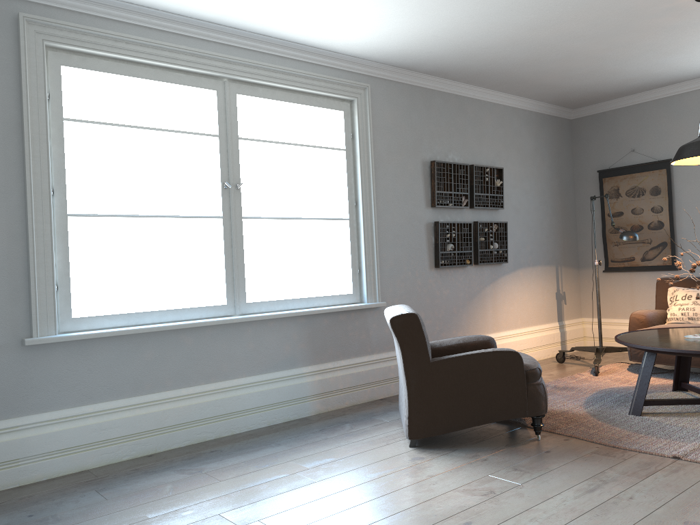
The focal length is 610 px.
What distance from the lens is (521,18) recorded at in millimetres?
4215

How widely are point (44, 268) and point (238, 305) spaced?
1263 mm

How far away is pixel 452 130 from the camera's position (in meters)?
5.66

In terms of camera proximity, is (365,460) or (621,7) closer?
(365,460)

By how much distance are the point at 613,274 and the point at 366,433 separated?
13.3ft

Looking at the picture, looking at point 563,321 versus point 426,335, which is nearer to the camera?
point 426,335

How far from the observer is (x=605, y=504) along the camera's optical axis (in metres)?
2.61

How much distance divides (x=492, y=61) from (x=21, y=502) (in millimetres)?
4524

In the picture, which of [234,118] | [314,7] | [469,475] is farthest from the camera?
[234,118]

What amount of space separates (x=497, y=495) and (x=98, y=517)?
1.81 meters

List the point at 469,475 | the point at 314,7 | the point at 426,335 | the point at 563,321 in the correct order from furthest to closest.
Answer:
the point at 563,321
the point at 314,7
the point at 426,335
the point at 469,475

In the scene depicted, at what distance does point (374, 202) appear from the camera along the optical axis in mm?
4943

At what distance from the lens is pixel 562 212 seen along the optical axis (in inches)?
269

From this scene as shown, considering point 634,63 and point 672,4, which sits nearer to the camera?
point 672,4

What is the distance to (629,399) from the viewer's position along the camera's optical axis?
434 centimetres

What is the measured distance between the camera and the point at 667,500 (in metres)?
2.62

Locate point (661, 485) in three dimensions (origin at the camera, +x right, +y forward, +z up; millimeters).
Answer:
(1434, 2792, -1043)

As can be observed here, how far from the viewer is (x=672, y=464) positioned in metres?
3.05

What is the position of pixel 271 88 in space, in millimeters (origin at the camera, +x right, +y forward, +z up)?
(-581, 4463, 1252)

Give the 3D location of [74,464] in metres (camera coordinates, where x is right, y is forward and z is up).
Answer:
(-1.55, 3.40, -1.15)

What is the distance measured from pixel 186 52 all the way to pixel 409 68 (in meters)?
2.00

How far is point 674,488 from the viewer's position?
2744 millimetres

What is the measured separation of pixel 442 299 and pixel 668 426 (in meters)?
2.20
